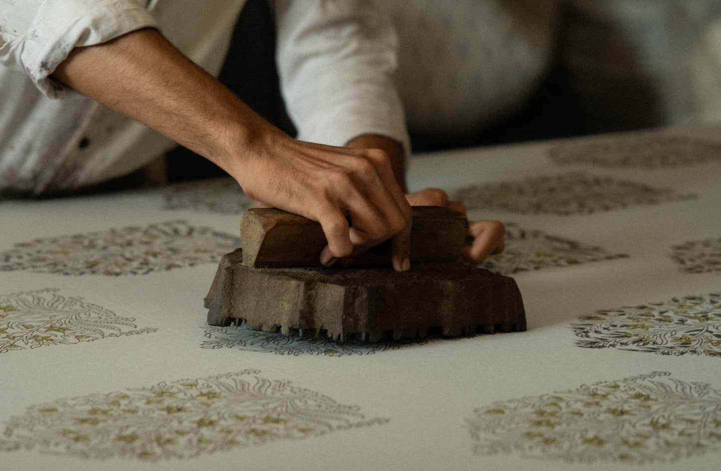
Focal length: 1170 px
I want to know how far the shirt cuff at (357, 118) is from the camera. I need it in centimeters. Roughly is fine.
about 126 centimeters
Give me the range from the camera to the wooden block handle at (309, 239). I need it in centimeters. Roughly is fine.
about 84 centimeters
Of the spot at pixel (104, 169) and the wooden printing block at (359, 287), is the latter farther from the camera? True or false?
false
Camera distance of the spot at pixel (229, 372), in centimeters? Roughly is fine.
about 77 centimeters
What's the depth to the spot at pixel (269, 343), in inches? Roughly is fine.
about 33 inches
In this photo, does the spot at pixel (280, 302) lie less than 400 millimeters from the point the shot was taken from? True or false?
false
